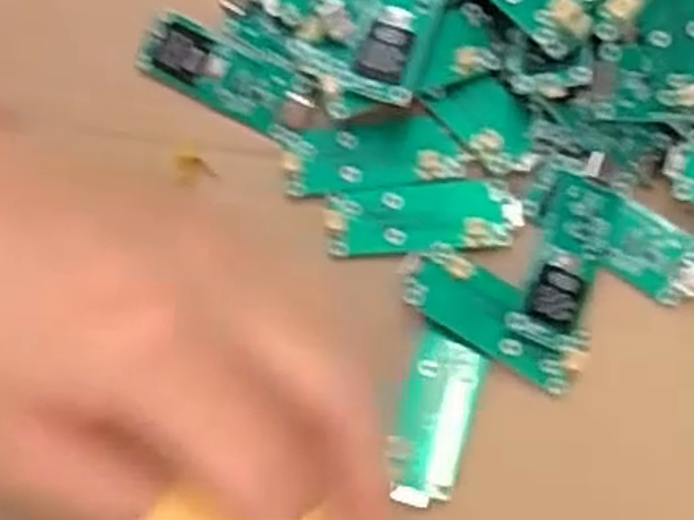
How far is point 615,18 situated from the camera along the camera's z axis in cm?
25.4

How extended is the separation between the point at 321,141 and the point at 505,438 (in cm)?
9.9

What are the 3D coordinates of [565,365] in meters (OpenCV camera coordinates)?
(0.057, 0.027, 0.273)

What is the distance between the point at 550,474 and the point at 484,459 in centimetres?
2.0

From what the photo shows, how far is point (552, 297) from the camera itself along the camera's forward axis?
0.883 ft

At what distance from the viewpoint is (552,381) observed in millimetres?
276

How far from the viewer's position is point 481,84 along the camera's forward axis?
0.289 metres

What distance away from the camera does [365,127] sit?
0.292 meters

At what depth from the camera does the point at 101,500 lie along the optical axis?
8.62 inches

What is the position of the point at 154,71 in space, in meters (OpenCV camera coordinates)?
(-0.054, -0.054, 0.303)

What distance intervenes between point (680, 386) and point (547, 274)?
0.191ft

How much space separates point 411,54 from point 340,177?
1.54 inches

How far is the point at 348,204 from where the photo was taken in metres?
0.290

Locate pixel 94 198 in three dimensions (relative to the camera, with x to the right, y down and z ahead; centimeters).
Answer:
(-5.4, -1.4, 23.3)

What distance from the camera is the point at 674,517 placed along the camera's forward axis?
0.297m

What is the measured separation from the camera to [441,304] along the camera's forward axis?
0.898 ft
